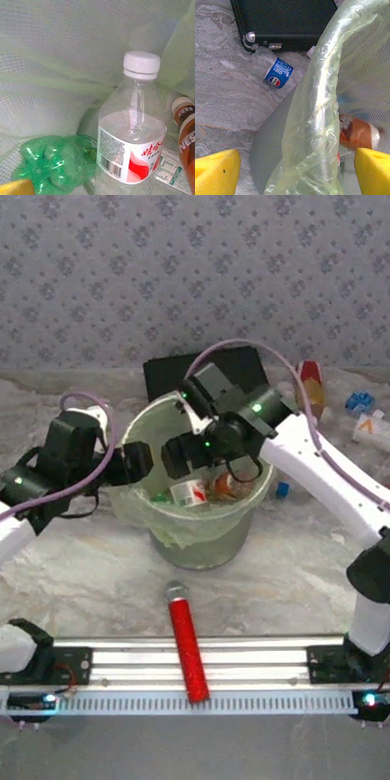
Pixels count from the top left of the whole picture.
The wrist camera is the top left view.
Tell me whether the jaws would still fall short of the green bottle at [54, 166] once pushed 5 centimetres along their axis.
Yes.

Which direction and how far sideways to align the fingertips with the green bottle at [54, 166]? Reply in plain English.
In the left-right direction, the green bottle at [54, 166] is displaced from the claw by 6.2 centimetres left.

